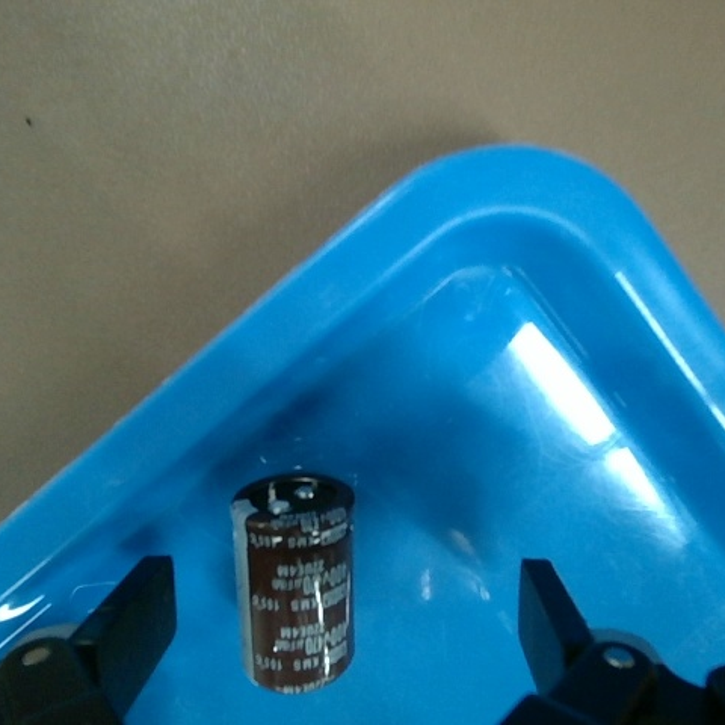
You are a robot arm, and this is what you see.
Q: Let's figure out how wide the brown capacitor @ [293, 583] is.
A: approximately 2.7 cm
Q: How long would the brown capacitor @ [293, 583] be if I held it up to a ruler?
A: approximately 5.3 cm
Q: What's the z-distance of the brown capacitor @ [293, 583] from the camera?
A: approximately 13.4 cm
